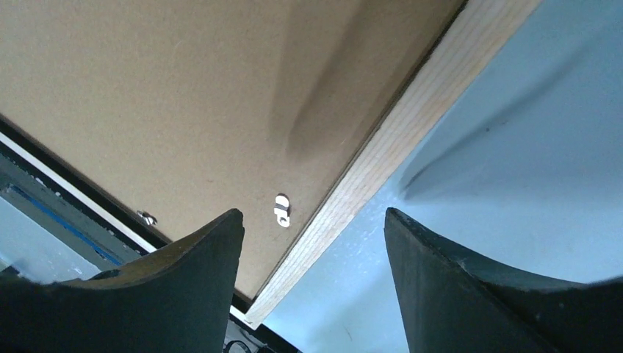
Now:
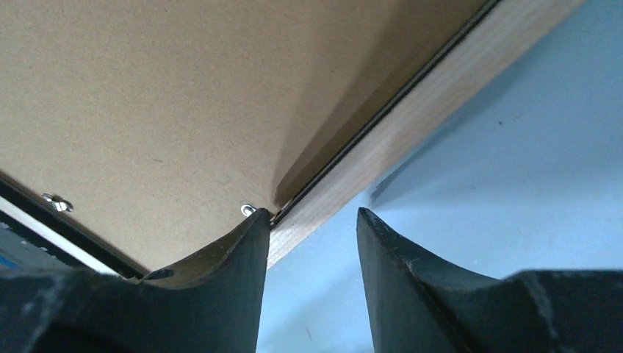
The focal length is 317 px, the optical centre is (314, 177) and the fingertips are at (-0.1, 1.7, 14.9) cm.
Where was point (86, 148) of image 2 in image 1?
[160, 174]
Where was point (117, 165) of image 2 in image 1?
[182, 186]
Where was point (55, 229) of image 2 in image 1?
[144, 237]
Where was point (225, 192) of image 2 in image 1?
[262, 205]
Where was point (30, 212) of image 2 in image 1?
[128, 224]
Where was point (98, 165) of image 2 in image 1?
[169, 186]
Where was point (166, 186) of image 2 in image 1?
[218, 202]
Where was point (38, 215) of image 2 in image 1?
[133, 227]
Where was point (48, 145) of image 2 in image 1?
[135, 173]
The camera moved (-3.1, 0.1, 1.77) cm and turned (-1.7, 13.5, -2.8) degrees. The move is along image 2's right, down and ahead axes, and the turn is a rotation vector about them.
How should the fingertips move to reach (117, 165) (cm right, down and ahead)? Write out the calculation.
Same point in image 1: (182, 186)
Lens distortion: small
Without the rotation = (182, 186) rotated by (1.7, -13.5, 2.8) degrees = (83, 168)
Shift in x = 83 − 117 = -34 px
Pixels from centre = 83 − 314 = -231 px
Depth = (focal length × move right − pixels from centre × move ahead) ÷ shift = (317 × (-3.1) − (-231) × 1.77) ÷ (-34) = (-982.7 − (-408.87)) ÷ (-34) = -573.83 ÷ (-34) = 16.9 cm
Right of the camera = (x − centre x) × depth ÷ focal length = (117 − 314) × 16.9 ÷ 317 = -10.5 cm
Down from the camera = (y − centre y) × depth ÷ focal length = (165 − 177) × 16.9 ÷ 317 = -0.6 cm
Offset = (right, down, depth) − fingertips = (-10.5, -0.6, 16.9) − (-0.1, 1.7, 14.9) = (-10.4, -2.3, 2.0) cm
Between the fingers? no
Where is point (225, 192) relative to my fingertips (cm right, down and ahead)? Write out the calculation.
Same point in image 1: (262, 205)
Lens distortion: small
Without the rotation = (262, 205) rotated by (1.7, -13.5, 2.8) degrees = (180, 192)
Shift in x = 180 − 225 = -45 px
Pixels from centre = 180 − 314 = -134 px
Depth = (focal length × move right − pixels from centre × move ahead) ÷ shift = (317 × (-3.1) − (-134) × 1.77) ÷ (-45) = (-982.7 − (-237.18)) ÷ (-45) = -745.52 ÷ (-45) = 16.6 cm
Right of the camera = (x − centre x) × depth ÷ focal length = (225 − 314) × 16.6 ÷ 317 = -4.7 cm
Down from the camera = (y − centre y) × depth ÷ focal length = (192 − 177) × 16.6 ÷ 317 = 0.8 cm
Offset = (right, down, depth) − fingertips = (-4.7, 0.8, 16.6) − (-0.1, 1.7, 14.9) = (-4.6, -0.9, 1.7) cm
Between the fingers? no
